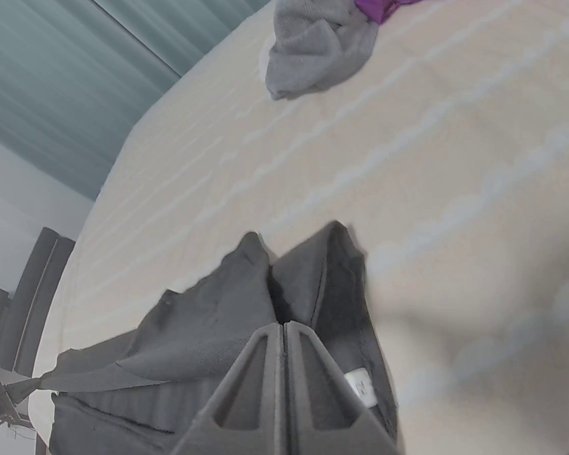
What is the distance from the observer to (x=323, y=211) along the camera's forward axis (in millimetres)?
210

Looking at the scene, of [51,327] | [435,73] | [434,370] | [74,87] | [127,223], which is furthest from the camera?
[74,87]

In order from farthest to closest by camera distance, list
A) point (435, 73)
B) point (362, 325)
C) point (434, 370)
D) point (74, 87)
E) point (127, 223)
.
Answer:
point (74, 87), point (127, 223), point (435, 73), point (362, 325), point (434, 370)

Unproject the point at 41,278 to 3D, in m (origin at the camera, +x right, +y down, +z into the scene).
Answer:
(-1.939, 0.472, 1.633)

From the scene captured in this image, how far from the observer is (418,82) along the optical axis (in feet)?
0.660

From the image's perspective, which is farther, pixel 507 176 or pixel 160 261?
pixel 160 261

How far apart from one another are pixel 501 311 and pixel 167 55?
1.704 meters

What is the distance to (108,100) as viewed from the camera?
4.641 ft

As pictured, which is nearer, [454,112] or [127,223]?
[454,112]

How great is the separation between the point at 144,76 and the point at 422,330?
1783 millimetres

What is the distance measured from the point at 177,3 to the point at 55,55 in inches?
35.51

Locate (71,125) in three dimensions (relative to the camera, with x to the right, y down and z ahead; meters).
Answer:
(-1.609, -0.719, 1.528)

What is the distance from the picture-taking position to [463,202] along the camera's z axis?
0.471ft

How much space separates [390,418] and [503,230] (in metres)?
0.118

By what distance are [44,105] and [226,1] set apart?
1.530m

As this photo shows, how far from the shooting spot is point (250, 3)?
105.0 cm

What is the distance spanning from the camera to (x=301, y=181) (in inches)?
9.47

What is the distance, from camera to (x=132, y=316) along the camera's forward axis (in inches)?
12.93

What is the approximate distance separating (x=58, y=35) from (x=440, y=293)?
2.027 metres

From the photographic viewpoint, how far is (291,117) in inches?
11.74

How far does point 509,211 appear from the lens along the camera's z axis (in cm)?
12.3

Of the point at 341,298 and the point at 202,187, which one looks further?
the point at 202,187

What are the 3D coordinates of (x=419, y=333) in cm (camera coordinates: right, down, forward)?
(7.4, 6.0, 13.3)
